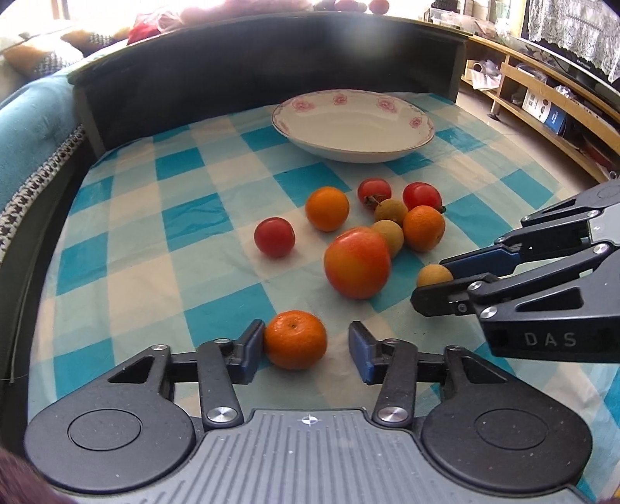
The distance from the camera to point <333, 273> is 17 cm.
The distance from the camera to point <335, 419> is 6 cm.
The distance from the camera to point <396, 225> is 20 cm.
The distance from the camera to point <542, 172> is 27 cm.
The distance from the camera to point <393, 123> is 32 cm.
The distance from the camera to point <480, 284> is 11 cm.
